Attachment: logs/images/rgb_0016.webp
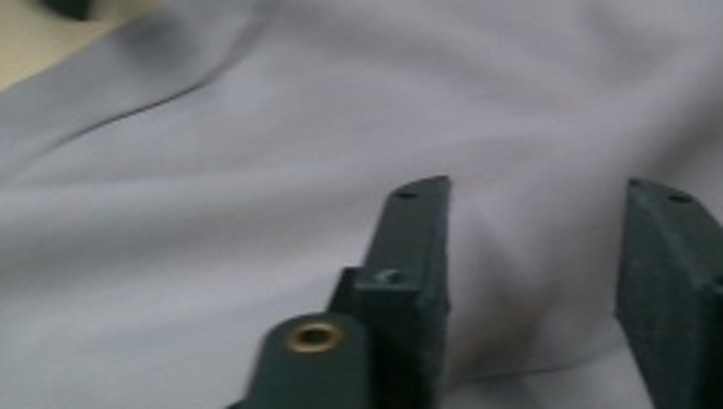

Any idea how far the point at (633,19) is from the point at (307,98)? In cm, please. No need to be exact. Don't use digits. Ten centimetres.
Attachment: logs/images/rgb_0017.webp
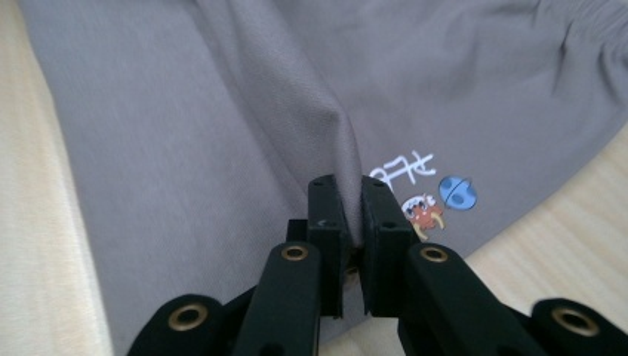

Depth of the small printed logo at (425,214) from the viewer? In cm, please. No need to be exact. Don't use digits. Fourteen centimetres.
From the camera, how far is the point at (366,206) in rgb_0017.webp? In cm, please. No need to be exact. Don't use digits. Nine centimetres.
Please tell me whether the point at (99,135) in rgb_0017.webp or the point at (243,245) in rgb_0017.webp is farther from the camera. The point at (99,135) in rgb_0017.webp.
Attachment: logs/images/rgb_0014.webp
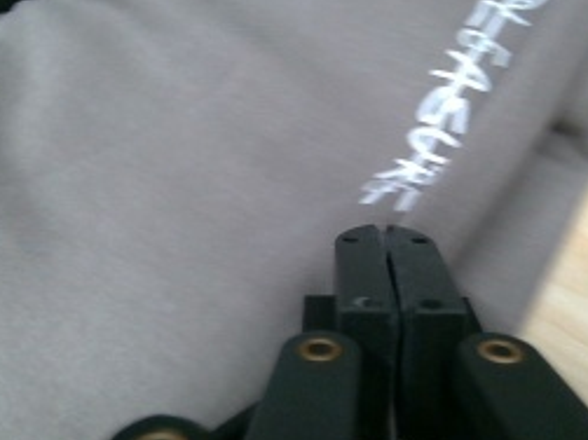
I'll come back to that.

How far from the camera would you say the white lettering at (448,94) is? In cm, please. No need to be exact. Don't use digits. Fourteen centimetres.
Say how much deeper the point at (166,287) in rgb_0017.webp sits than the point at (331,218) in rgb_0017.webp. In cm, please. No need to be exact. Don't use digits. Three centimetres.
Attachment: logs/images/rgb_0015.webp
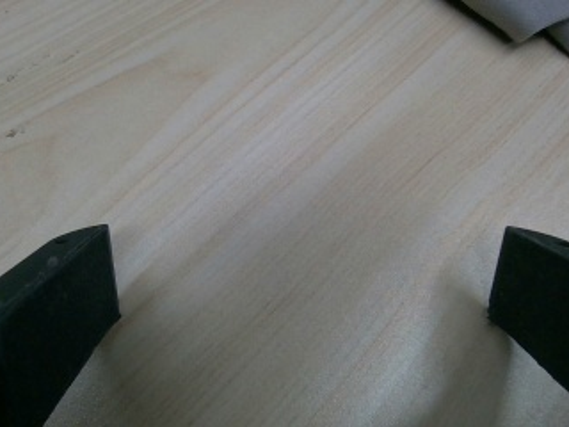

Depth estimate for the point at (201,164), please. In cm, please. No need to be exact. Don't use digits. Twelve centimetres.
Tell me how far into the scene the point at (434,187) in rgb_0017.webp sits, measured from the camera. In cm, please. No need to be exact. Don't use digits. Fifteen centimetres.
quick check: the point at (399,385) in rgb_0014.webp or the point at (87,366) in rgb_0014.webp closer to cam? The point at (399,385) in rgb_0014.webp.
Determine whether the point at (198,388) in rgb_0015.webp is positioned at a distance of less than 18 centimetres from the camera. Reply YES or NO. YES.
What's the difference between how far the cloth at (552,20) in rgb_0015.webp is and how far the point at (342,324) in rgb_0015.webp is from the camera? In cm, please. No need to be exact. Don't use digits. Four centimetres.
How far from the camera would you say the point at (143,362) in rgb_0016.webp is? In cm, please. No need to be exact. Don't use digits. Sixteen centimetres.
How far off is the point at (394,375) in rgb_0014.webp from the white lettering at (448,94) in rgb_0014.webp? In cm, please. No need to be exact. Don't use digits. Ten centimetres.
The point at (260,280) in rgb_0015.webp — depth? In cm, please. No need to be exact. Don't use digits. Ten centimetres.
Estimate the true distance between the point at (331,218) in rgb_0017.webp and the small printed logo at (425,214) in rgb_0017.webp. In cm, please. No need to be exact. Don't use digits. Eight centimetres.
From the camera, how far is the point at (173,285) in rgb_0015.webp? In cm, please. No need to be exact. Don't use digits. Ten centimetres.
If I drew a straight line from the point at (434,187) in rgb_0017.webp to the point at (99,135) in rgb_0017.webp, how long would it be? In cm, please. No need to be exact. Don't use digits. Sixteen centimetres.
